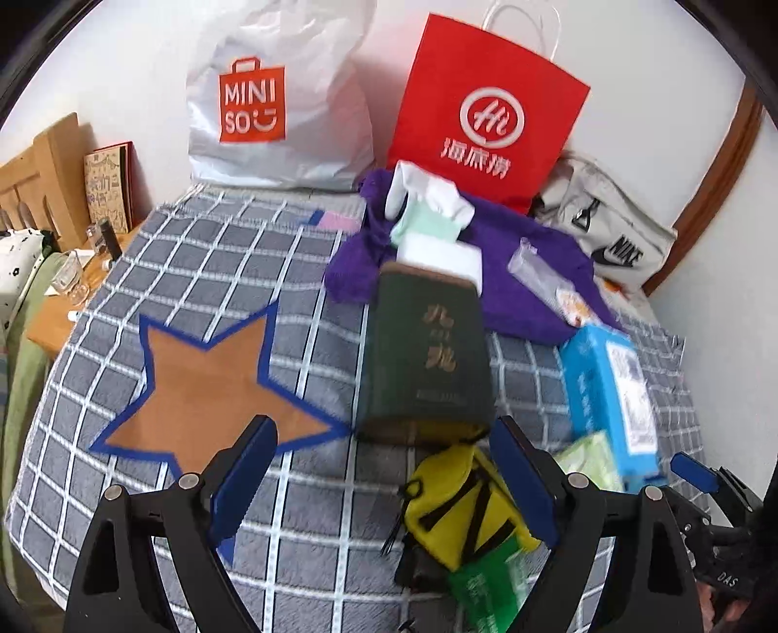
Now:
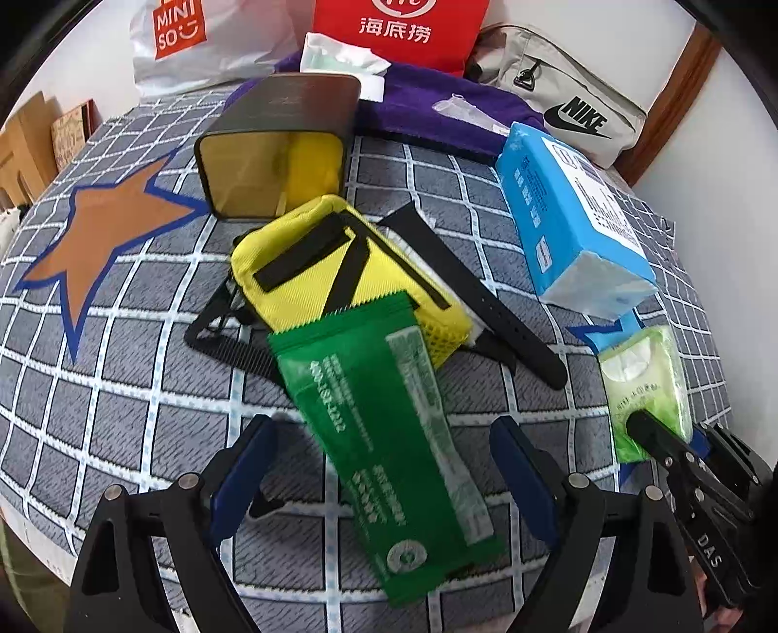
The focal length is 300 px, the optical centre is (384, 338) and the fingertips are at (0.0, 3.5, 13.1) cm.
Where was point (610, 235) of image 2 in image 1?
[637, 450]
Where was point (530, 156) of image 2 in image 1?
[596, 370]
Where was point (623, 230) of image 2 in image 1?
[647, 434]
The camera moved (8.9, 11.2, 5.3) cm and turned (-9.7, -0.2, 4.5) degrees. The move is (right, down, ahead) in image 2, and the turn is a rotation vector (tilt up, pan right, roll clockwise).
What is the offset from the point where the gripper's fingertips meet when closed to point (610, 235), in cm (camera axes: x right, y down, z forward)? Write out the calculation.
In image 1: (637, 450)
Lens distortion: too large to triangulate
Depth: about 13.7 cm
Right of the camera: about 14.0 cm
Down from the camera: about -6.3 cm
Offset = (right, down, depth) - fingertips = (14.0, -6.3, 13.7) - (0.0, 3.5, 13.1) = (14.0, -9.8, 0.6) cm
Between the fingers? no
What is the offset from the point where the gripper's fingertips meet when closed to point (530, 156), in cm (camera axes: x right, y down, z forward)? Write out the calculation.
In image 1: (596, 370)
Lens distortion: too large to triangulate
Depth: about 17.2 cm
Right of the camera: about 10.9 cm
Down from the camera: about -13.5 cm
Offset = (right, down, depth) - fingertips = (10.9, -13.5, 17.2) - (0.0, 3.5, 13.1) = (10.9, -17.0, 4.1) cm
Between the fingers? no
